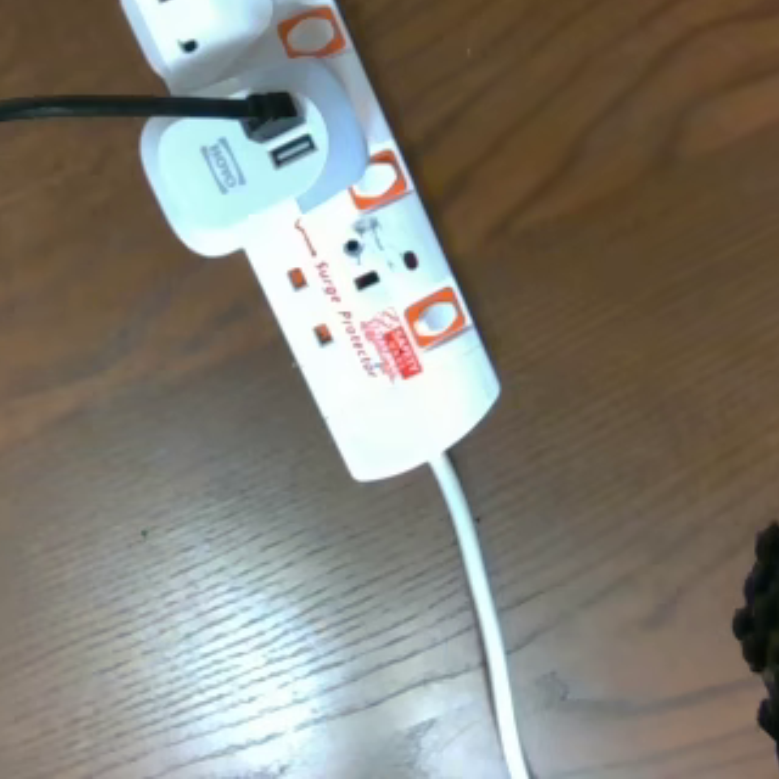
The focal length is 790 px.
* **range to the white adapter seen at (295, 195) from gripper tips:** 17.3 cm
